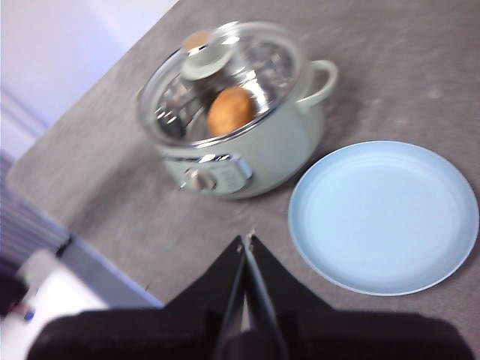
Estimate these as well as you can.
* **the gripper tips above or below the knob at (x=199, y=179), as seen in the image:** below
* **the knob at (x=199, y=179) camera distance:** 0.42 metres
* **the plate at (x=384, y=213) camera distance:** 0.40 metres
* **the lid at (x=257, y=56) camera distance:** 0.50 metres
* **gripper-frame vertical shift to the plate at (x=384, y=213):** down 0.11 metres
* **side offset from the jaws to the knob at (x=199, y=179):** left 0.06 metres
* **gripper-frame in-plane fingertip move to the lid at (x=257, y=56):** right 0.02 metres, then up 0.06 metres
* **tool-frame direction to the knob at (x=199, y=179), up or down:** down
